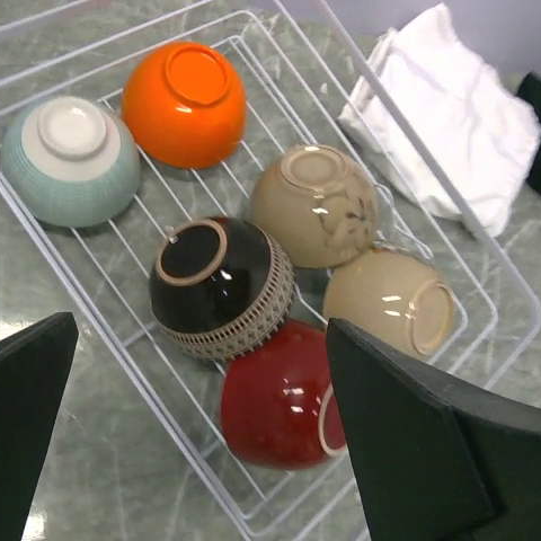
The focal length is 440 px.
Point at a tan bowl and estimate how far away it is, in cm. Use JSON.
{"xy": [315, 203], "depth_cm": 32.7}
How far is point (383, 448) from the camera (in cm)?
9.8
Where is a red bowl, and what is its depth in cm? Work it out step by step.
Pixel: (281, 401)
Endpoints: (265, 342), (290, 470)
Apparent span = sqrt((290 - 265)^2 + (470 - 342)^2) = 130 px
Physical span: about 8.9 cm
Depth = focal length * physical span / apparent span = 440 * 8.9 / 130 = 30.1 cm
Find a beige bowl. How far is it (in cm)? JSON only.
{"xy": [388, 300], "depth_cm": 33.1}
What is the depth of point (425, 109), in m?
0.482
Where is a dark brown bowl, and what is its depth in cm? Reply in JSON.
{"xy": [221, 287], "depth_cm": 28.4}
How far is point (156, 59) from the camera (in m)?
0.362
